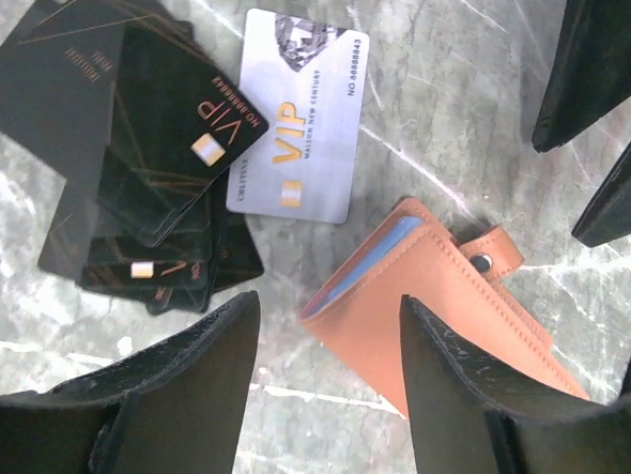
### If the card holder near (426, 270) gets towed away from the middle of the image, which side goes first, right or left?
Right

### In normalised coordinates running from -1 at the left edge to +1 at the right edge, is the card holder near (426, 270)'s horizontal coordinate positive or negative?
Positive

